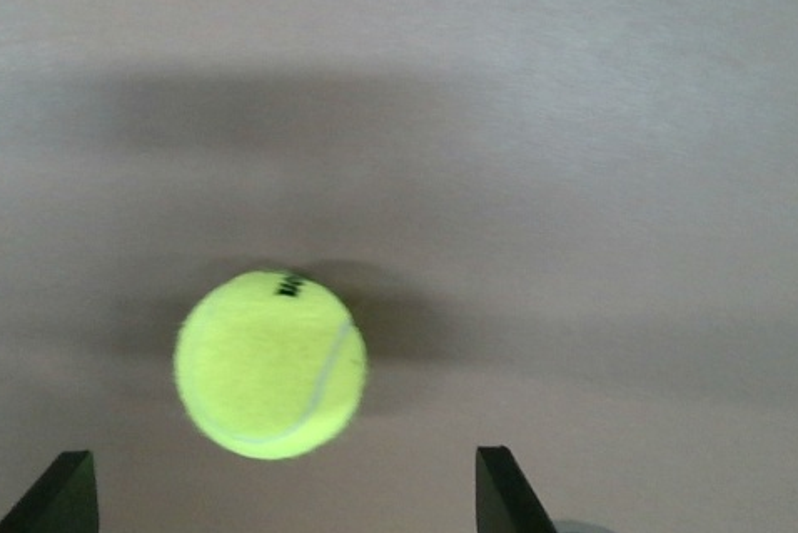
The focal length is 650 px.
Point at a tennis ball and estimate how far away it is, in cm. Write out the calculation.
Position in the image: (271, 351)
Edge pixels: (185, 408), (353, 324)
Size in pixels = √((353 − 185)² + (408 − 324)²) = 188 px
Physical size ≈ 6.6 cm
Distance = focal length × physical size ÷ size in pixels = 650 × 6.6 ÷ 188 = 22.8 cm
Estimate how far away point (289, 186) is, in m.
0.261
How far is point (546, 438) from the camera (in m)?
0.267
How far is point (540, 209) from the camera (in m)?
0.249
